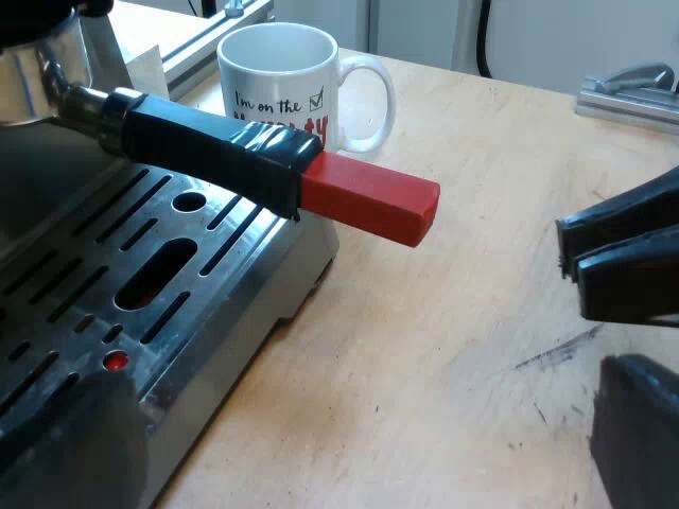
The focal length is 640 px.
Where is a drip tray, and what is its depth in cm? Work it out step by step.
Location: (159, 266)
Edges: (42, 236), (235, 381)
Size in the image = √((235 - 42)² + (381 - 236)²) = 241 px
True size ≈ 13.0 cm
Distance = focal length × true size / size in the image = 640 × 13.0 / 241 = 34.5 cm
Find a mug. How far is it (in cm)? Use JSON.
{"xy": [271, 90], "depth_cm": 41.4}
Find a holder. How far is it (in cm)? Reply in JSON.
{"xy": [228, 148], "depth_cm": 22.5}
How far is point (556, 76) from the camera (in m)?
1.29
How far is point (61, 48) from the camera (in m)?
0.24
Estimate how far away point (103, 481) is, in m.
0.10
